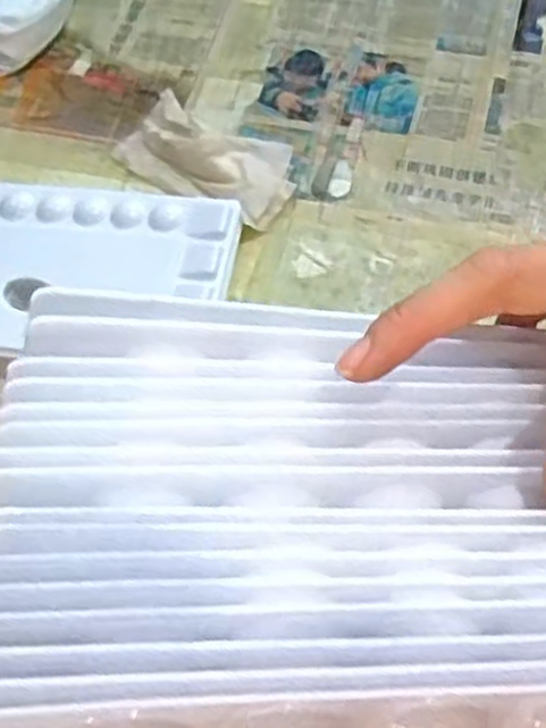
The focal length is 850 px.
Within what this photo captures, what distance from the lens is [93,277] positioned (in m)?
0.741

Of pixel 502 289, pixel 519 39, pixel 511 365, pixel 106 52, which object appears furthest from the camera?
pixel 106 52

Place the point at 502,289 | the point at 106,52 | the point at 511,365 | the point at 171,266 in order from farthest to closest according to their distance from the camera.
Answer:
the point at 106,52 → the point at 171,266 → the point at 511,365 → the point at 502,289

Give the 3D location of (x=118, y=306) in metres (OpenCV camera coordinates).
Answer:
(-0.043, -0.017, 0.246)

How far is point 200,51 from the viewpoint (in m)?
0.863

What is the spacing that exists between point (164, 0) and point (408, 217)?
38.7cm

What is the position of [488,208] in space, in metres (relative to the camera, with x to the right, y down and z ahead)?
(0.194, -0.139, 0.739)

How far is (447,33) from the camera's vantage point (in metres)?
0.814

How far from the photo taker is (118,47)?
0.879 m

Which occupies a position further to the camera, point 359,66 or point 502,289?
point 359,66

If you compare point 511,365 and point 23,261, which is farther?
point 23,261

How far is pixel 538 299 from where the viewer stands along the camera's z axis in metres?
0.224

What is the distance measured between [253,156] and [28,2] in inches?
12.55

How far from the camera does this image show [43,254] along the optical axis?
75.2cm

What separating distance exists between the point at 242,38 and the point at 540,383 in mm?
704

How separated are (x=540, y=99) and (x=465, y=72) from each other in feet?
0.263

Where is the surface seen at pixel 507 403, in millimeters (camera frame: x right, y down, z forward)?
(72, 12, 257)

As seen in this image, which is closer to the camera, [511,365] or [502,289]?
[502,289]

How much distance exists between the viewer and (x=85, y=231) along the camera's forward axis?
755 millimetres

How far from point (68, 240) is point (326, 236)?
22.3 cm

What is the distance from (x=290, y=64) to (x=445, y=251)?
267 mm

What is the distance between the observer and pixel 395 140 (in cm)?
77.8

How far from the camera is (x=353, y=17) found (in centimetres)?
84.3
